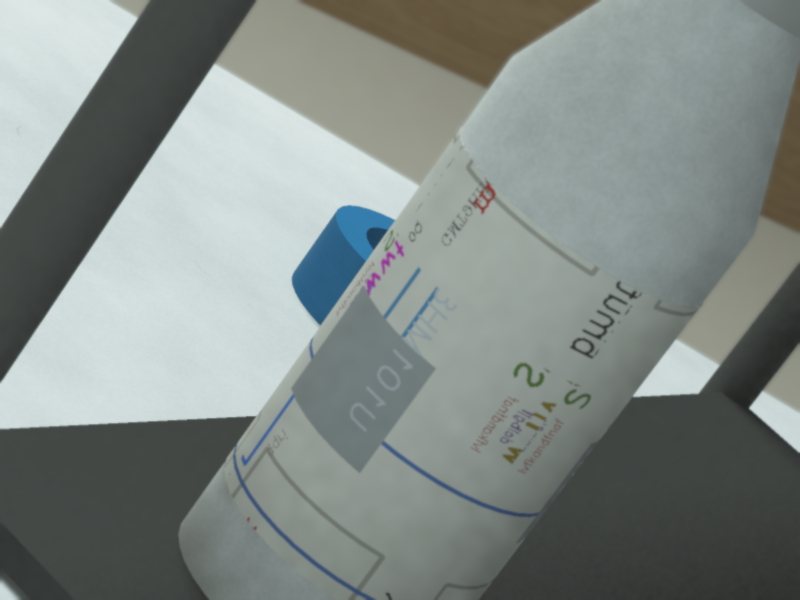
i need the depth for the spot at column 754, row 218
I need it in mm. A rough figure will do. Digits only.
447

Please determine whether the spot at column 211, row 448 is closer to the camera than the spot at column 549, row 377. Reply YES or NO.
NO.

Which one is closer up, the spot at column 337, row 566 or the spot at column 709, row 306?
spot at column 337, row 566

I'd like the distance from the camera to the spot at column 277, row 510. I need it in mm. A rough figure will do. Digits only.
457

